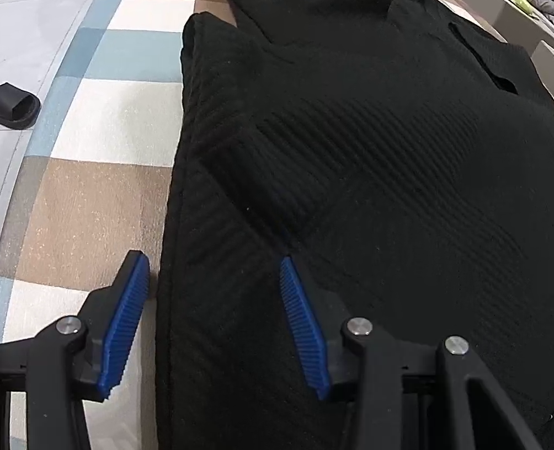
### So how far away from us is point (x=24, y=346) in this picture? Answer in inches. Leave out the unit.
2.5

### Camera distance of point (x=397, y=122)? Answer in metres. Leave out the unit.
0.204

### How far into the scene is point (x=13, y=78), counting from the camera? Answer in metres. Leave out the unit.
0.831

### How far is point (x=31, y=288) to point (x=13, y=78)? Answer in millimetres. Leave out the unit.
1185

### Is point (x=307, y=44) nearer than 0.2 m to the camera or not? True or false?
False

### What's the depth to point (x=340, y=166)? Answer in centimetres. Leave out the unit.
18.8

